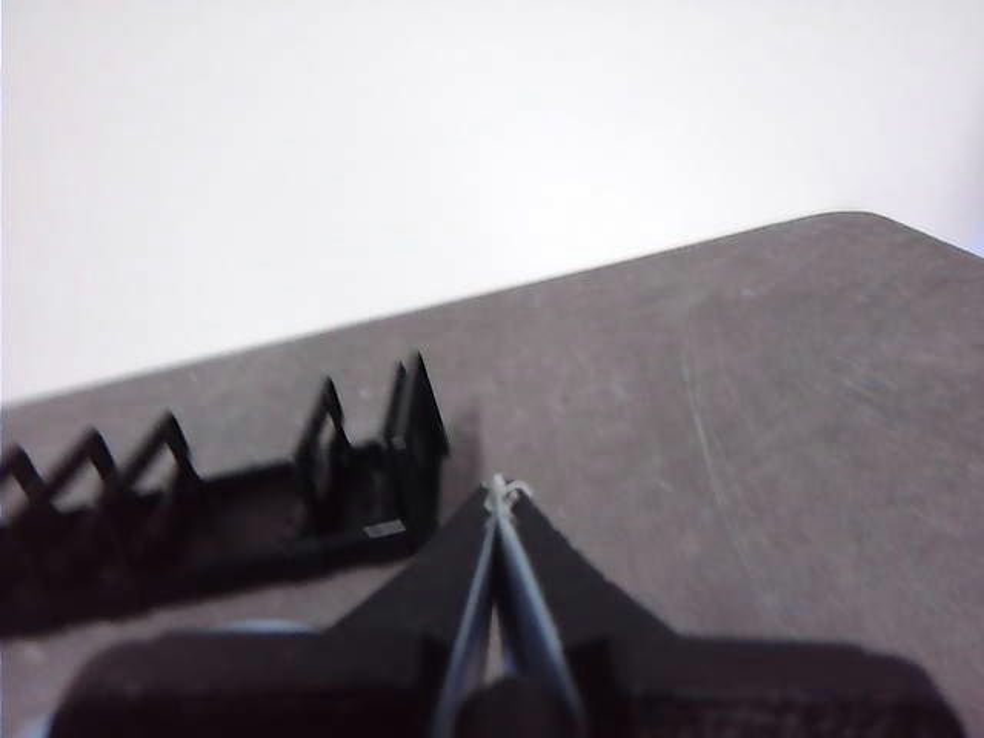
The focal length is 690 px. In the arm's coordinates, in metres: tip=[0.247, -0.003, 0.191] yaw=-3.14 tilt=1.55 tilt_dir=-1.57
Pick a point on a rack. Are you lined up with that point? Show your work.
Rack: at (216, 494)
Going straight down, the gripper lands: below the picture
Offset right in the picture ≈ -0.241 m
Offset up in the picture ≈ 0.312 m
Picture right, in the arm's axes = (cos(yaw), sin(yaw)) = (cos(-3.14), sin(-3.14)) = (-1.000, -0.002)
Picture up, in the arm's axes = (-sin(yaw), cos(yaw)) = (0.002, -1.000)
Move = offset right · picture right + offset up · picture up = -0.241 · (-1.000, -0.002) + 0.312 · (0.002, -1.000) = (0.242, -0.312) m
Target = tip + move = (0.247, -0.003) + (0.242, -0.312) = (0.489, -0.315) m
Distance to move = √(0.242² + (-0.312)²) = 0.395 m
Lined up (within 0.02 m)? 0.395 ≥ 0.02, so no
